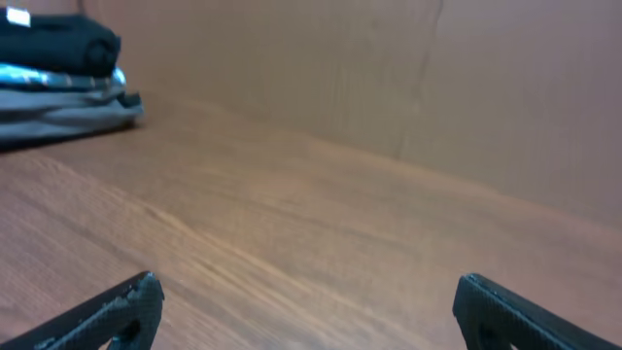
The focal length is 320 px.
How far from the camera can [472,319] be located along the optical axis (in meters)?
0.086

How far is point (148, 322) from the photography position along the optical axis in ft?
0.287

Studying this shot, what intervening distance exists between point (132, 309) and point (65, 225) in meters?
0.373

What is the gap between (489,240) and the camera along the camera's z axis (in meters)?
0.434

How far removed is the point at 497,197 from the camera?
0.544 metres

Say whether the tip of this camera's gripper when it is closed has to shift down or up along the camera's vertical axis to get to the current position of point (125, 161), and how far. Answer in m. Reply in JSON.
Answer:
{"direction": "up", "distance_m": 0.054}

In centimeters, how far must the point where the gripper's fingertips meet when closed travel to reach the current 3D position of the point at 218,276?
26.0

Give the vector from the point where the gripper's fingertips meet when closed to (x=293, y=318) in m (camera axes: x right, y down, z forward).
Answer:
(-0.013, 0.101, 0.199)

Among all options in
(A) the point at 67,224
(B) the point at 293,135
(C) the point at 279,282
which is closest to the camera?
(C) the point at 279,282

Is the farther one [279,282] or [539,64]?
[539,64]

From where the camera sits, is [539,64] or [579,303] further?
[539,64]

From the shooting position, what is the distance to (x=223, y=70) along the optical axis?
2.389ft

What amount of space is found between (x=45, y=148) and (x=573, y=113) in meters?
0.840

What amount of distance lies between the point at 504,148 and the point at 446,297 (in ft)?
1.075

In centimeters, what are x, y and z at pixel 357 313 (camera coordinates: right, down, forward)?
(4.8, 13.6, 30.6)

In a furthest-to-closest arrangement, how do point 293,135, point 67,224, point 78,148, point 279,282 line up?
point 293,135, point 78,148, point 67,224, point 279,282

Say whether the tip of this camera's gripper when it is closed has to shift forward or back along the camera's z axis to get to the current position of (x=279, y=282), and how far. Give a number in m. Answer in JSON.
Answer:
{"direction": "forward", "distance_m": 0.234}

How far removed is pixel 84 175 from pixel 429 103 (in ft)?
1.869

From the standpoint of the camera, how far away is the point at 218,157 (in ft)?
1.811

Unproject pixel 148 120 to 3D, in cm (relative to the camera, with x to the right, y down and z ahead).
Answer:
(-33.9, -11.3, 66.4)

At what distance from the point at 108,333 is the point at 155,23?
2.837 feet

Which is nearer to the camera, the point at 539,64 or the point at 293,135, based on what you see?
the point at 539,64

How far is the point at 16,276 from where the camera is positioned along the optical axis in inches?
11.73

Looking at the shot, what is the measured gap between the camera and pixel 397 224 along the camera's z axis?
44.3 centimetres

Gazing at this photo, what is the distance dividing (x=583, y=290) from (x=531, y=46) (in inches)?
13.51

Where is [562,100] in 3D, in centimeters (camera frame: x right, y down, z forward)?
(38.8, -11.1, 47.7)

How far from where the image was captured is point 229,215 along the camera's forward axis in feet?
1.364
